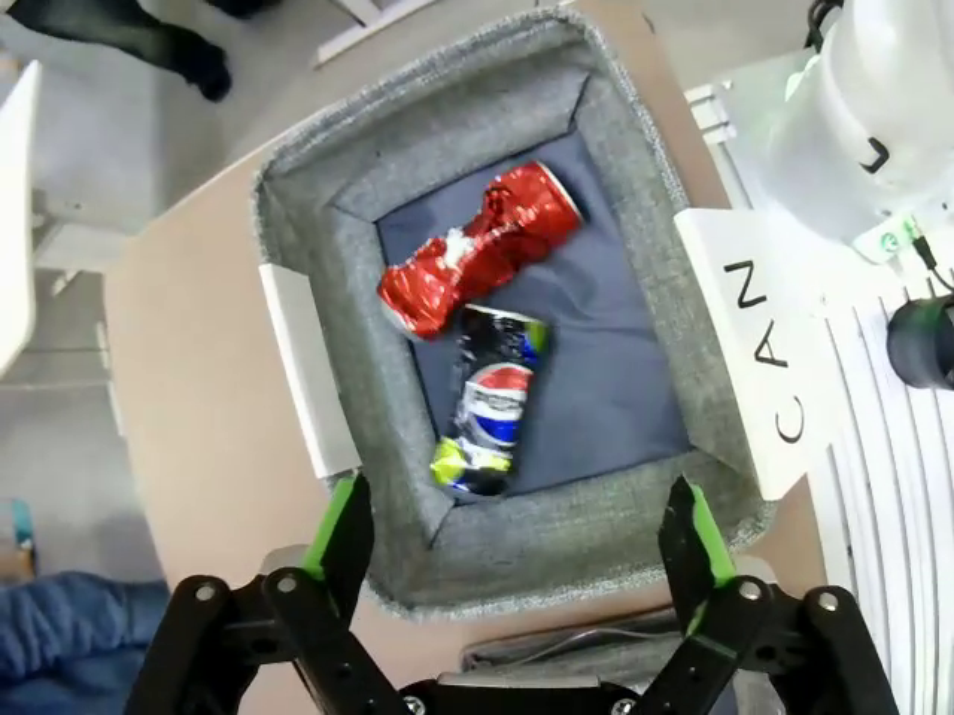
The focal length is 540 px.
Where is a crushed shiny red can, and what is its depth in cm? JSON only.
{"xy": [528, 216], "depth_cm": 30.3}
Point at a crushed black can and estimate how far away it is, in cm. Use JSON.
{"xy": [501, 343], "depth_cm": 31.6}
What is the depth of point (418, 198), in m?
0.369
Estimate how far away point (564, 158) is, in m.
0.335
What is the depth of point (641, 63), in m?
0.323
